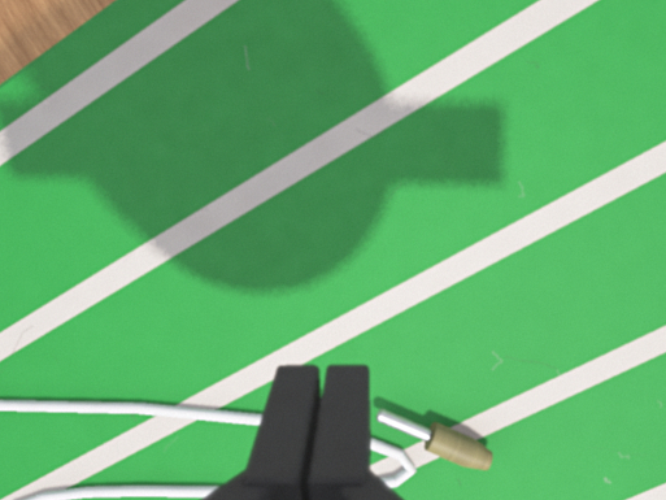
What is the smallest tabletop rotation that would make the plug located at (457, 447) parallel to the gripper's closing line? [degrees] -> About 24°.
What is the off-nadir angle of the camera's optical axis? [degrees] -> About 15°.
